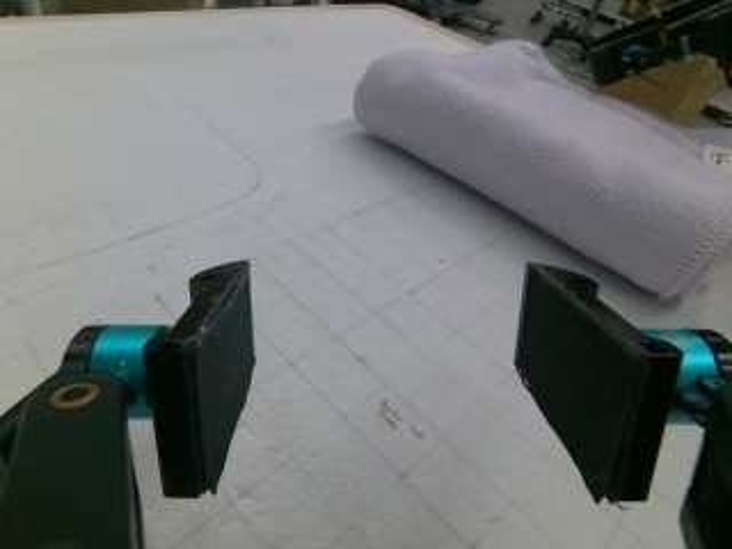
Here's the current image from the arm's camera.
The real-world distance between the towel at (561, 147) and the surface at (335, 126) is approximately 0.126 m.
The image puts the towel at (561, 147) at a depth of 0.225 m.
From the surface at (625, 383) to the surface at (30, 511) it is 0.074 m.
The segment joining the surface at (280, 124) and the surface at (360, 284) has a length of 0.131 m.
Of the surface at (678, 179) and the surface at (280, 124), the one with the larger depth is the surface at (280, 124).
